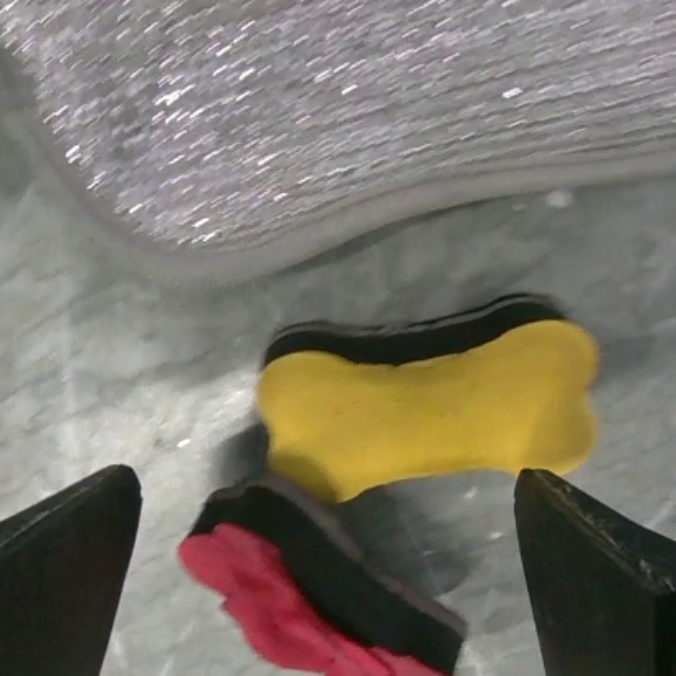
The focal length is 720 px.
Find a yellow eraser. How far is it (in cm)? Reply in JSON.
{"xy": [447, 395], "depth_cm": 15.3}
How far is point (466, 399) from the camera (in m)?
0.153
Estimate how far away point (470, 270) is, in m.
0.160
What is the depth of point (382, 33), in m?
0.126
